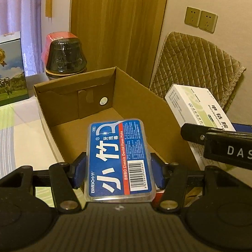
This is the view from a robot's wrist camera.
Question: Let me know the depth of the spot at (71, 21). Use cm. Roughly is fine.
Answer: ~54cm

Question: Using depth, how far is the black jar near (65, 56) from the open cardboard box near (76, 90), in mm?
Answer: ~123mm

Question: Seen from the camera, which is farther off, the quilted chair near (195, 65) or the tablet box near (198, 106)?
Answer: the quilted chair

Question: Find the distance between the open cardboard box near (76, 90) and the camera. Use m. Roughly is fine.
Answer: ~0.38m

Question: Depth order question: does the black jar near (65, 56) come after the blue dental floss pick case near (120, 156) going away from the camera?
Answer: yes

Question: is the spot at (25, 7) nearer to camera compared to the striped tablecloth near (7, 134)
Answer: no

